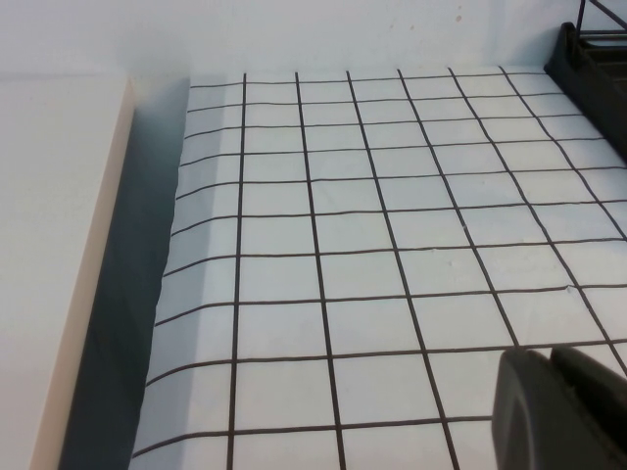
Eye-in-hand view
Which one's further back, the surface at (303, 452) or the surface at (225, 64)?
A) the surface at (225, 64)
B) the surface at (303, 452)
A) the surface at (225, 64)

Could you estimate how far the surface at (132, 117) is from the camera?
A) 57.6 cm
B) 31.9 cm
A) 57.6 cm

Is the camera closer to the surface at (265, 411) than to the surface at (113, 60)?
A) No
B) Yes
B) Yes

Checking: how far is the surface at (503, 205) from my camera right now?
A) 42.5 cm
B) 27.1 cm
A) 42.5 cm

The surface at (522, 161) closer than 20 cm to the lens?
A) No
B) Yes
A) No

